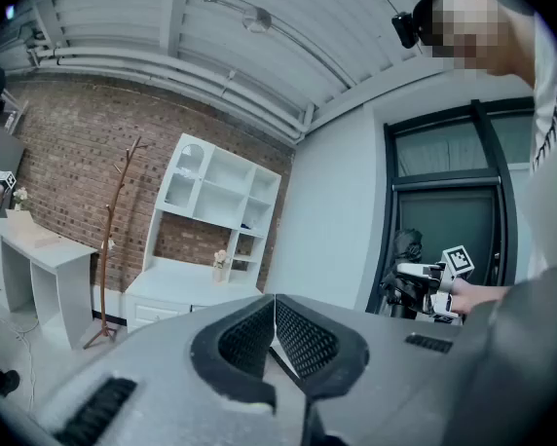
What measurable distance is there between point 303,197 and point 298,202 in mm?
84

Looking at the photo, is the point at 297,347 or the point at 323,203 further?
the point at 323,203

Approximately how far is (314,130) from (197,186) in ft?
5.417

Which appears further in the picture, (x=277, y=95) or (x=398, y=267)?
(x=277, y=95)

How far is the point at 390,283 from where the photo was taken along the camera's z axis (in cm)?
29.2

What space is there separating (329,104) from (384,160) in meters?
0.950

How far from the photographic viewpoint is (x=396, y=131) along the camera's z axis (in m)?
1.219

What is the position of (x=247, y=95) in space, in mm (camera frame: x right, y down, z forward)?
(-288, -1244, 1154)

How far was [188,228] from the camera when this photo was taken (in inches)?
50.92

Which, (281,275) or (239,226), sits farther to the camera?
(281,275)

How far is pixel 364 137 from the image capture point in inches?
43.47

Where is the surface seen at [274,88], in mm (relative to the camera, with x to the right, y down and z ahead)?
(-38, -1612, 1391)

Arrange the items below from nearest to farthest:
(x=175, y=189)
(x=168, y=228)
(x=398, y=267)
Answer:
(x=398, y=267), (x=175, y=189), (x=168, y=228)

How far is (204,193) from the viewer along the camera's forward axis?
1.300 m

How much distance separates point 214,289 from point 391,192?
164.9 cm

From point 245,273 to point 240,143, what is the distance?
1479 mm

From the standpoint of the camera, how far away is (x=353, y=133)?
1.213 meters

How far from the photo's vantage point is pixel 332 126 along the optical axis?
1.497 m

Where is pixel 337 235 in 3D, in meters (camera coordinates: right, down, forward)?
(0.473, 0.098, 1.138)

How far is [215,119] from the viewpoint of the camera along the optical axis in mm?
1394

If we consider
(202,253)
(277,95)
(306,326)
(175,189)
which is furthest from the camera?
(277,95)

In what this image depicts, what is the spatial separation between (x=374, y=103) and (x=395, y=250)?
1553 millimetres

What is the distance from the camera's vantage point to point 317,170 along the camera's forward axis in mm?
1523
